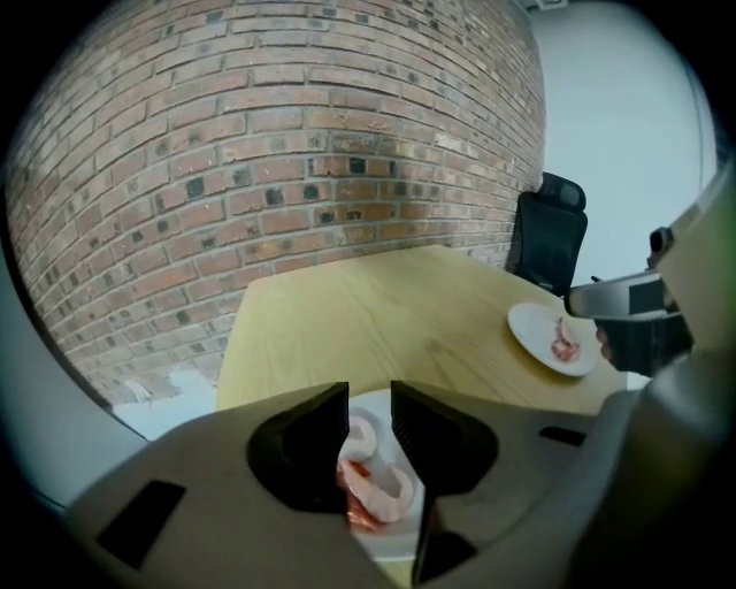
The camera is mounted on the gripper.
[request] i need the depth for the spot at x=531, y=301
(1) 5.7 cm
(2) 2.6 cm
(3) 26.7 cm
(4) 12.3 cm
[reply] (3)
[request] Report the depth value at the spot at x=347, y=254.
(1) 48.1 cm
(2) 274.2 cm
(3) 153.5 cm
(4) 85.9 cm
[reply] (1)
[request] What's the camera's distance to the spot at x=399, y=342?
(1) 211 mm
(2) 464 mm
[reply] (1)
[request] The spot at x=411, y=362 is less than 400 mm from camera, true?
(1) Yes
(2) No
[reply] (1)
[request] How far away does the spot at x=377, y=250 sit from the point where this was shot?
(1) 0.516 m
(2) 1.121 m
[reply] (1)
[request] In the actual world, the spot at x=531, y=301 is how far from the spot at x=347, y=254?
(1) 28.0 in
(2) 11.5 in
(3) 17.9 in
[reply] (3)
